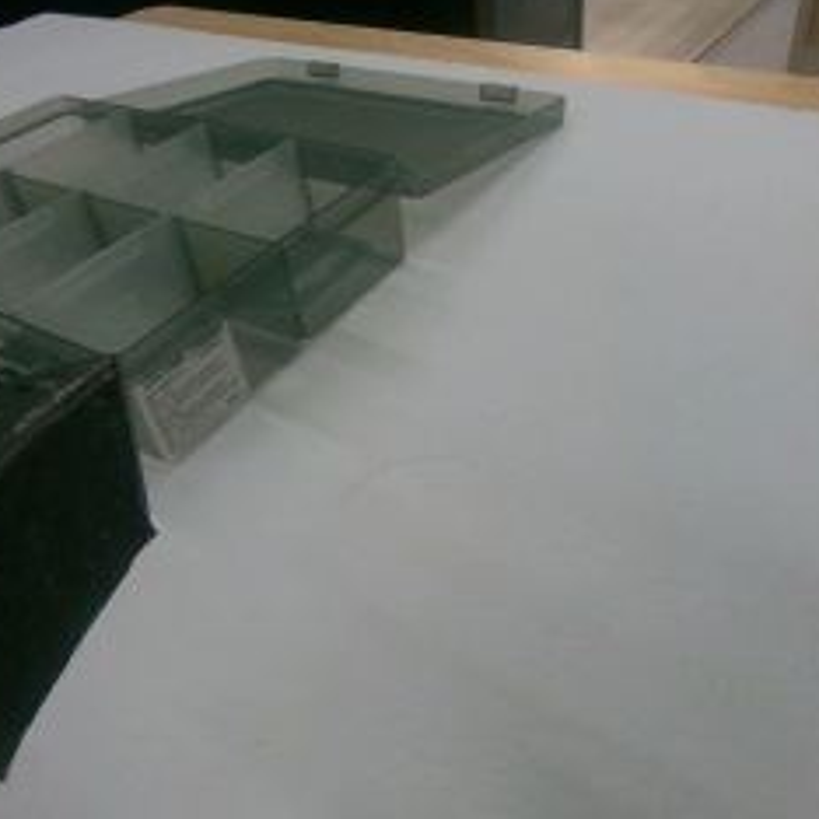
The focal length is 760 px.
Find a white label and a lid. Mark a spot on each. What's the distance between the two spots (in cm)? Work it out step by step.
White label: pixel (190, 390), depth ≈ 22.0 cm
Lid: pixel (446, 127), depth ≈ 38.8 cm
Offset in the image plane ≈ 15.3 cm
Depth offset = 38.8 − 22.0 = 16.8 cm
Straight-line distance = √(offset in the image plane² + depth offset²) = √(15.3² + 16.8²) = 22.7 cm
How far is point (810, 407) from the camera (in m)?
0.221
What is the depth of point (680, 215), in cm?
30.8
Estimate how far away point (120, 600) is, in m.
0.192
